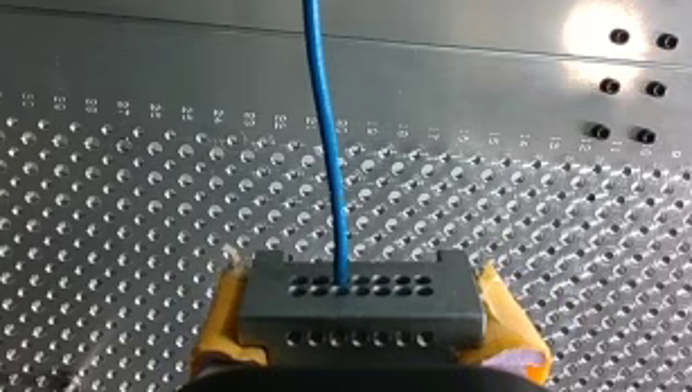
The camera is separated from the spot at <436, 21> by 16.5 in.
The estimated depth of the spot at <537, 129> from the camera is 17.3 in.
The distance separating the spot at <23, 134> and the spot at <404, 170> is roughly 9.8 in.
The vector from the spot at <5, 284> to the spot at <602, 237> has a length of 16.2 in.
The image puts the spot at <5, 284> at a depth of 18.6 in.
